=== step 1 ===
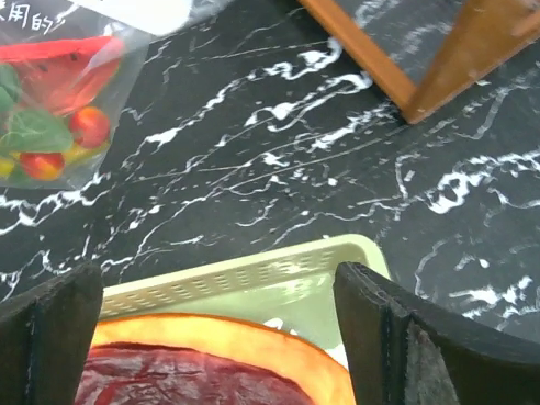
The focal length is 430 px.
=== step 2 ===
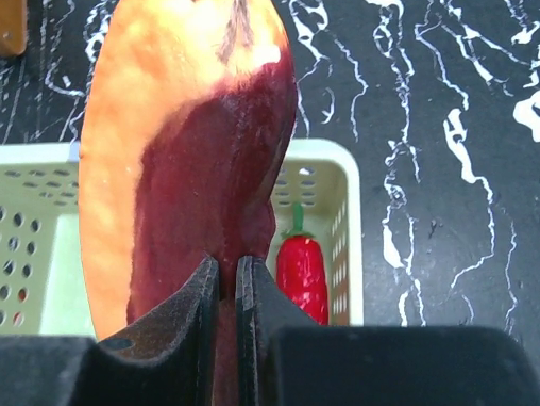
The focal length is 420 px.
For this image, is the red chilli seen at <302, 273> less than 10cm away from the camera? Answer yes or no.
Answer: No
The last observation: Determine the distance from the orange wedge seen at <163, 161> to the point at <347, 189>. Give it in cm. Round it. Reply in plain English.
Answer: I'd say 9cm.
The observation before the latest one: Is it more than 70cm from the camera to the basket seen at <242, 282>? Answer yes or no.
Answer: No
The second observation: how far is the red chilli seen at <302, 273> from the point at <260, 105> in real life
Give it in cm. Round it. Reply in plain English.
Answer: Approximately 13cm.
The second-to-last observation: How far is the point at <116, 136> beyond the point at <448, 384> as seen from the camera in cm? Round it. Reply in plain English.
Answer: Something like 32cm.
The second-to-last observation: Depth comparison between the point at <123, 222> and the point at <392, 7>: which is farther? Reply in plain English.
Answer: I think the point at <392, 7>.
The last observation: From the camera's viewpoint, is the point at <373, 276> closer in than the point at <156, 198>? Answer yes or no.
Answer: No
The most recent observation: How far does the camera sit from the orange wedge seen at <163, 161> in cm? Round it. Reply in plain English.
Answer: Estimated at 14cm.
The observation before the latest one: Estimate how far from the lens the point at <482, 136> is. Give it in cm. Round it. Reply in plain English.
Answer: The camera is 38cm from the point at <482, 136>.
